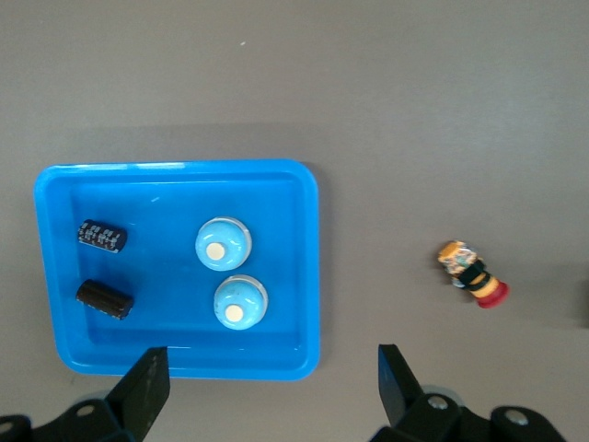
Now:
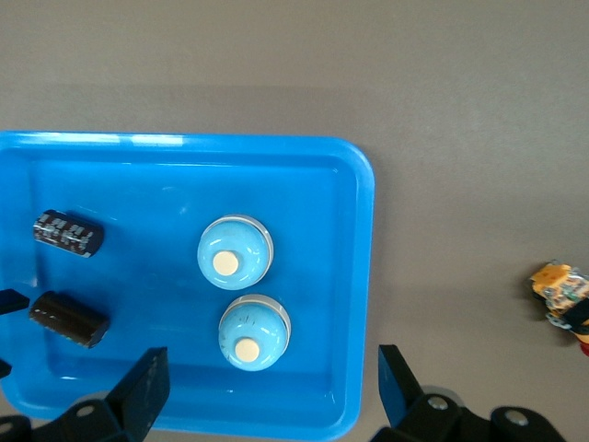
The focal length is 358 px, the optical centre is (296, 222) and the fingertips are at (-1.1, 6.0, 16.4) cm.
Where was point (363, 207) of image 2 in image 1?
[310, 207]
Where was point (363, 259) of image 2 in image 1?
[313, 243]
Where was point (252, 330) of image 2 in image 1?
[237, 299]
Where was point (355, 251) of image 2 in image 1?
[307, 238]
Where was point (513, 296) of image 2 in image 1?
[427, 267]
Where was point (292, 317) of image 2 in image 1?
[268, 289]
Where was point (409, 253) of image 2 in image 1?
[350, 239]
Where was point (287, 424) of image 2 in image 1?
[266, 368]
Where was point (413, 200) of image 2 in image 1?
[350, 199]
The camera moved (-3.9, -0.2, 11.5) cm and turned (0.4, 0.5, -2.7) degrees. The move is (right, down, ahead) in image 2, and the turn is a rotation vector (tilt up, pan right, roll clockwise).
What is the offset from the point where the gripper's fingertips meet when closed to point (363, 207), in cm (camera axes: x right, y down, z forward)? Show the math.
In image 1: (310, 207)
Lens distortion: small
Corrected for the turn = (310, 207) rotated by (-0.4, -0.5, 2.7) degrees = (308, 210)
Shift in x = 308 - 363 = -55 px
Pixels from centre = 308 - 296 = 12 px
Depth = (focal length · move right - pixels from centre · move ahead) / shift = (358 · (-3.9) - 12 · 11.5) / (-55) = (-1396.2 - 138) / (-55) = -1534.2 / (-55) = 27.9 cm
Right of the camera = (x - centre x) · depth / focal length = (363 - 296) · 27.9 / 358 = 5.2 cm
Down from the camera = (y - centre y) · depth / focal length = (207 - 222) · 27.9 / 358 = -1.2 cm
From the fingertips = (right, down, depth) - fingertips = (5.2, -1.2, 27.9) - (-1.1, 6.0, 16.4) = (6.3, -7.2, 11.5) cm
Would closing now pinch that exact spot? no
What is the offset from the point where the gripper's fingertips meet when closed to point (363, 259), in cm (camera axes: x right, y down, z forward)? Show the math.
In image 1: (313, 243)
Lens distortion: small
Corrected for the turn = (313, 243) rotated by (-0.4, -0.5, 2.7) degrees = (309, 246)
Shift in x = 309 - 363 = -54 px
Pixels from centre = 309 - 296 = 13 px
Depth = (focal length · move right - pixels from centre · move ahead) / shift = (358 · (-3.9) - 13 · 11.5) / (-54) = (-1396.2 - 149.5) / (-54) = -1545.7 / (-54) = 28.6 cm
Right of the camera = (x - centre x) · depth / focal length = (363 - 296) · 28.6 / 358 = 5.4 cm
Down from the camera = (y - centre y) · depth / focal length = (259 - 222) · 28.6 / 358 = 3.0 cm
From the fingertips = (right, down, depth) - fingertips = (5.4, 3.0, 28.6) - (-1.1, 6.0, 16.4) = (6.5, -3.0, 12.2) cm
Would closing now pinch that exact spot? no
